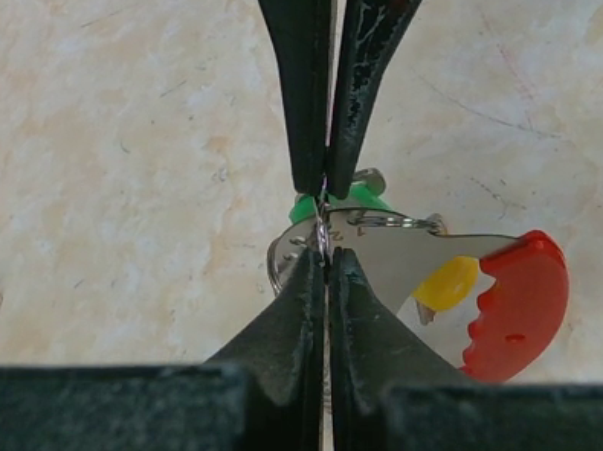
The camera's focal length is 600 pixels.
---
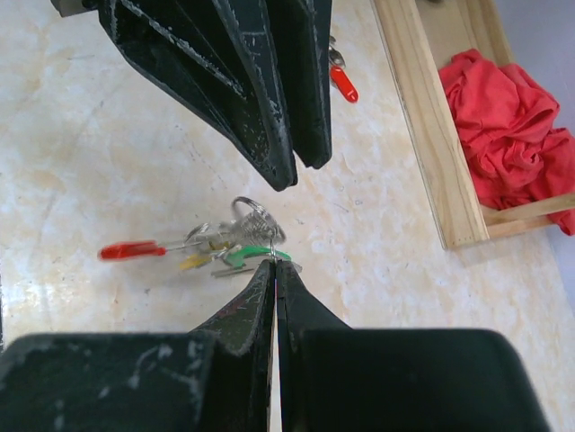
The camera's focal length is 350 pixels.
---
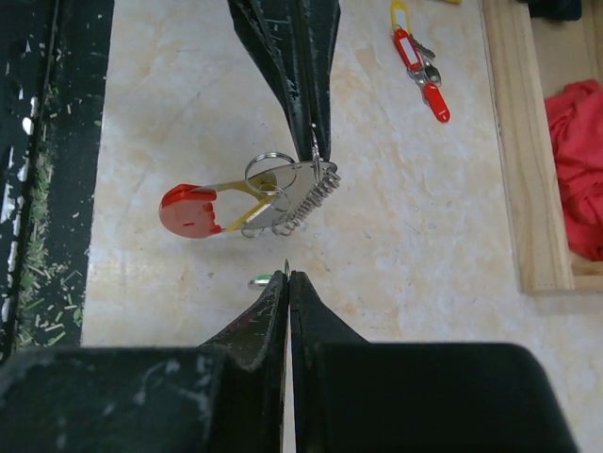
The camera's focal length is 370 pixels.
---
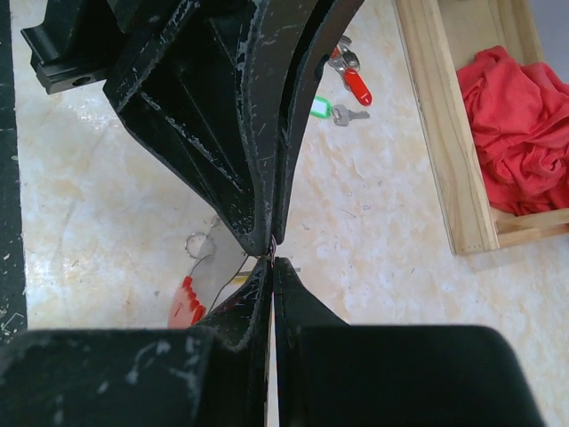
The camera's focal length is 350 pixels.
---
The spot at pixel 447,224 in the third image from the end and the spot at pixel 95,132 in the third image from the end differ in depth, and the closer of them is the spot at pixel 95,132 in the third image from the end.
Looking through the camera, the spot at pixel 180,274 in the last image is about 11 inches away.
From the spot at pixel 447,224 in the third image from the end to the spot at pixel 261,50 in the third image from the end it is 15 inches.
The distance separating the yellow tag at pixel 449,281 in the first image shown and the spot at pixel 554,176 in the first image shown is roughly 5 inches.
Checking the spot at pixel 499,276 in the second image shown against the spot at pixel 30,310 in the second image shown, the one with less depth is the spot at pixel 30,310 in the second image shown.
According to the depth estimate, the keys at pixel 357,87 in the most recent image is 16 inches from the camera.
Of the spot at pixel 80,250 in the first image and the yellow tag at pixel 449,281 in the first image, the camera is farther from the spot at pixel 80,250 in the first image.
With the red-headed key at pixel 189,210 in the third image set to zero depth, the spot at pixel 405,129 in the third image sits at 9 inches.
